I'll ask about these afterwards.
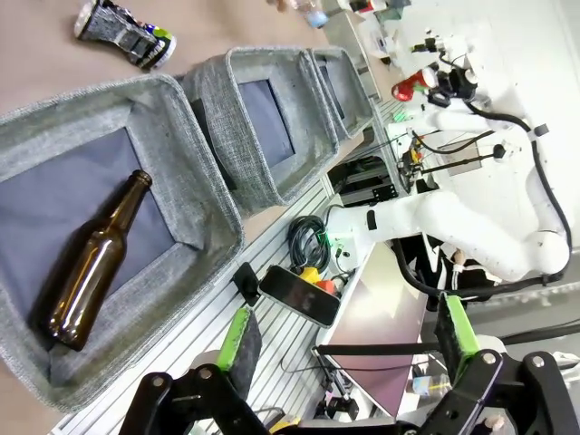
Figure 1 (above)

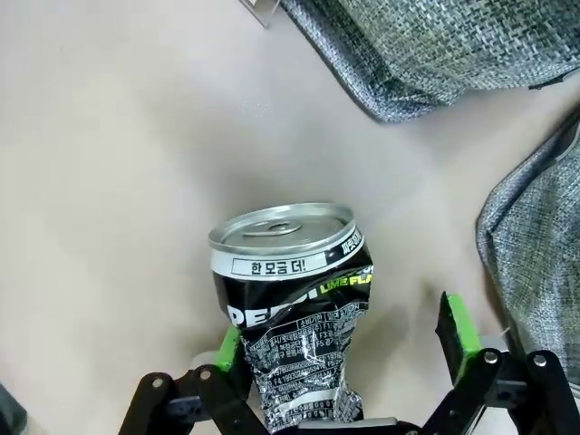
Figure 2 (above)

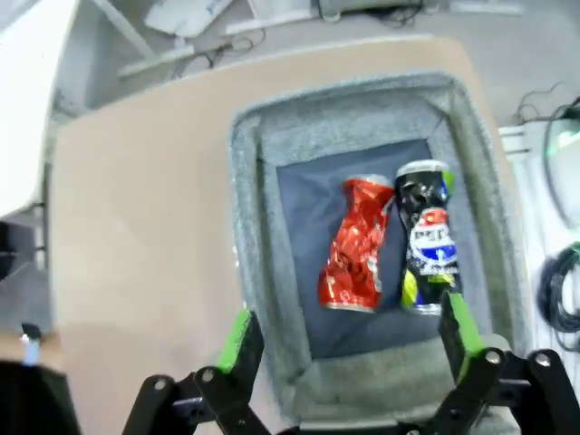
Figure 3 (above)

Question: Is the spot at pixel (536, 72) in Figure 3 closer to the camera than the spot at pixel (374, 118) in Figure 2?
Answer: nope

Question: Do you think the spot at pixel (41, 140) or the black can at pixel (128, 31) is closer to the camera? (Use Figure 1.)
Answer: the spot at pixel (41, 140)

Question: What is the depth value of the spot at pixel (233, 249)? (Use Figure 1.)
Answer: 0.376 m

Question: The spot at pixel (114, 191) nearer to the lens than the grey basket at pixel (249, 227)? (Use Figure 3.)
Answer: nope

